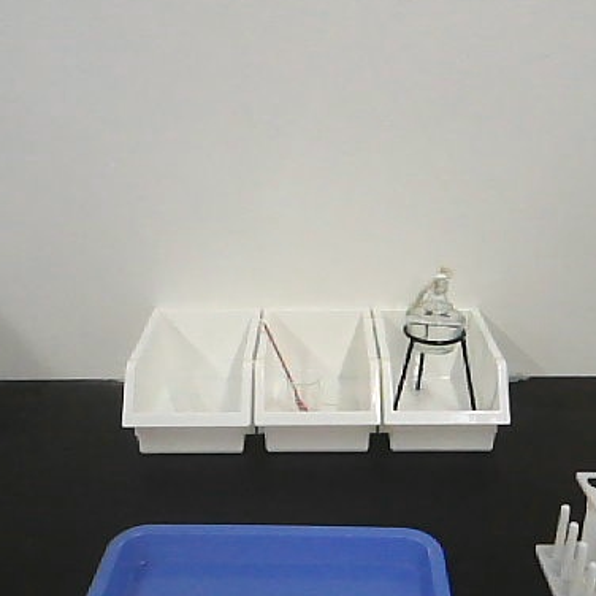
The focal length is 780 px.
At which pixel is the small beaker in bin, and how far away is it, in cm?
(298, 392), 107.4 cm
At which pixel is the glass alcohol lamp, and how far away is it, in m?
(435, 325), 1.016 m
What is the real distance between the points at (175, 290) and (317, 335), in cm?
21.3
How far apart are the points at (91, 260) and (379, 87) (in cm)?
46.0
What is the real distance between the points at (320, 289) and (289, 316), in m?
0.06
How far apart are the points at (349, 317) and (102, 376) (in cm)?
37.9
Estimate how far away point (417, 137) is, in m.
1.03
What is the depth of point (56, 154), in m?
1.04
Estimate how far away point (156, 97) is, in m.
1.01
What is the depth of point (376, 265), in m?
1.10
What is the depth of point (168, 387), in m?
1.13
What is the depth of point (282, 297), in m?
1.12
